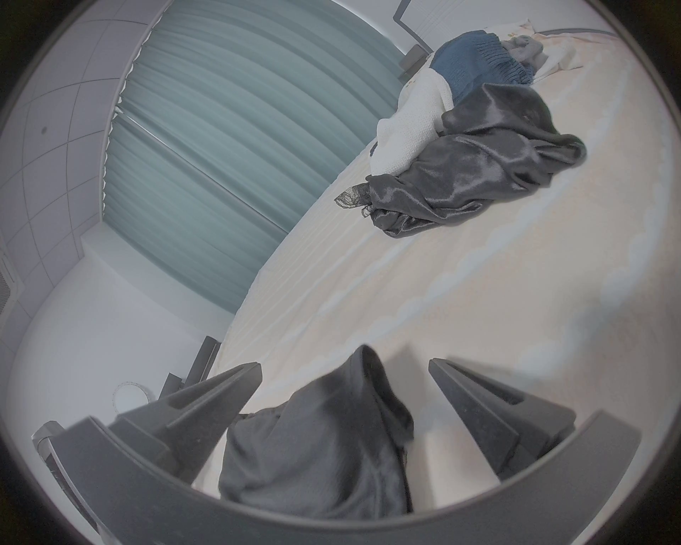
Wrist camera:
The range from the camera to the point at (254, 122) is 106cm.
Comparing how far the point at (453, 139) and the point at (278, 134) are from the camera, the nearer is the point at (453, 139).
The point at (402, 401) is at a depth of 9cm.
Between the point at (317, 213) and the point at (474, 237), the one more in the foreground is the point at (474, 237).
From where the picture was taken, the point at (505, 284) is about 8cm away.
